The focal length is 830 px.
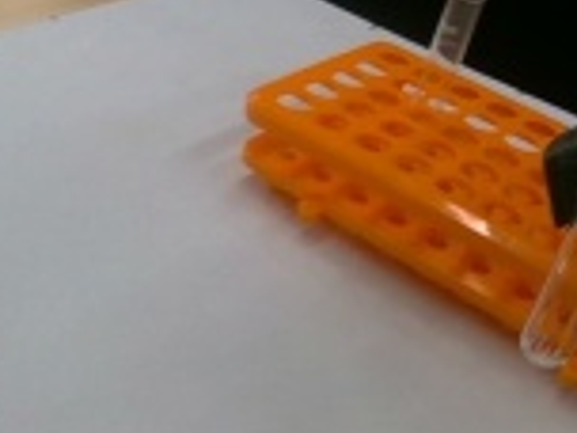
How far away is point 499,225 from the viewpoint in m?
0.34

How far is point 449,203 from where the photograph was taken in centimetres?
34.4

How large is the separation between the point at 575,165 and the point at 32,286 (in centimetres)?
21.7

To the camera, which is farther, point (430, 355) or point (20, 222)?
point (20, 222)

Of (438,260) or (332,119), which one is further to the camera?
(332,119)

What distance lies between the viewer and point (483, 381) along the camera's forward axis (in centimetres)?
33.1

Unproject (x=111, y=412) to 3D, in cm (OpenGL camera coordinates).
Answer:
(-6.2, -6.9, -28.8)

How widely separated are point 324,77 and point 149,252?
0.434 feet

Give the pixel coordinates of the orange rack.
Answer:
(476,169)

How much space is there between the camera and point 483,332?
357 mm

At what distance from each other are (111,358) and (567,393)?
0.18 m

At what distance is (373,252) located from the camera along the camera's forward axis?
38.8cm

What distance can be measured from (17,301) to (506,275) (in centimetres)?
20.2

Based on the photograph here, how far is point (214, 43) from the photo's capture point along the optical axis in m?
0.55

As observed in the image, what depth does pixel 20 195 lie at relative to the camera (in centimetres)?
38.0

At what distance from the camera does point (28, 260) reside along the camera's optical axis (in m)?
0.34

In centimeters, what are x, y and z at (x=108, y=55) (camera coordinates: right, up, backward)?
(-11.0, 9.9, -51.0)

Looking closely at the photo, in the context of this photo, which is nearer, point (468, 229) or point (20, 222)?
point (468, 229)
